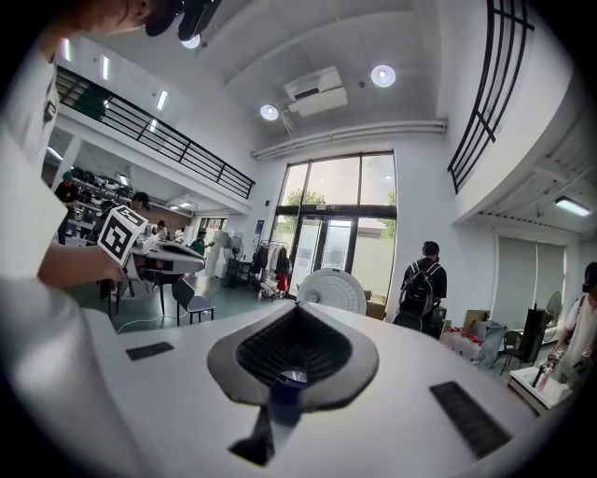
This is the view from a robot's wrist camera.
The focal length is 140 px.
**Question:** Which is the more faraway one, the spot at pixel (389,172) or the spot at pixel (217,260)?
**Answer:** The spot at pixel (217,260)

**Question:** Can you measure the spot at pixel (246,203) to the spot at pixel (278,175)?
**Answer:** Approx. 144 cm

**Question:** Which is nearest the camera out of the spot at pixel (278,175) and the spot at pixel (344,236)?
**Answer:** The spot at pixel (344,236)

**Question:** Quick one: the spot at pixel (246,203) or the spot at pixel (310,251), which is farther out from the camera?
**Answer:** The spot at pixel (246,203)

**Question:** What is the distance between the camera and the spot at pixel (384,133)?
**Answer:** Approx. 291 cm

